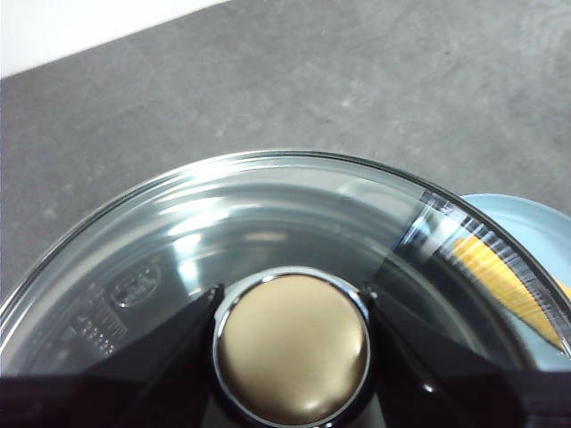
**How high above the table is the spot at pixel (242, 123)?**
0 mm

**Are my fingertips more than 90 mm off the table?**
yes

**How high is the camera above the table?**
314 mm

